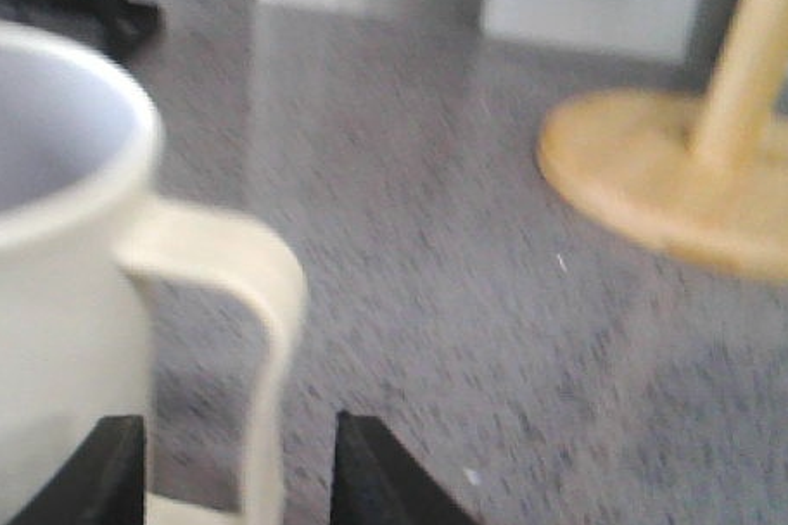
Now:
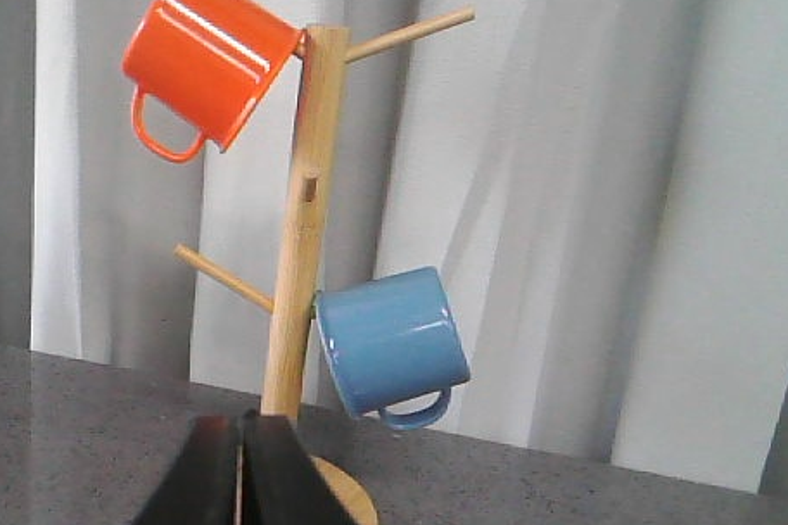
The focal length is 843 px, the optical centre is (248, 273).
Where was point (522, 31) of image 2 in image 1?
out of view
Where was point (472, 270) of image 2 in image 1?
out of view
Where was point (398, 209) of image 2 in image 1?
out of view
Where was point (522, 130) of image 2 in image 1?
out of view
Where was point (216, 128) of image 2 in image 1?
out of view
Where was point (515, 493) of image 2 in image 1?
out of view
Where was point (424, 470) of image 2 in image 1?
out of view
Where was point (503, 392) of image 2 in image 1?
out of view
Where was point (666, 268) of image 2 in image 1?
out of view
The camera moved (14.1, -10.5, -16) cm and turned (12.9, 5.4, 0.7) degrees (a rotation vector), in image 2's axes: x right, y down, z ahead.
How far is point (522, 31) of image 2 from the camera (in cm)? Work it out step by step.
In image 1: out of view, so can't triangulate
Depth ≈ 50.7 cm
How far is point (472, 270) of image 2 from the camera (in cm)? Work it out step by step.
In image 1: out of view, so can't triangulate
Depth ≈ 56.5 cm
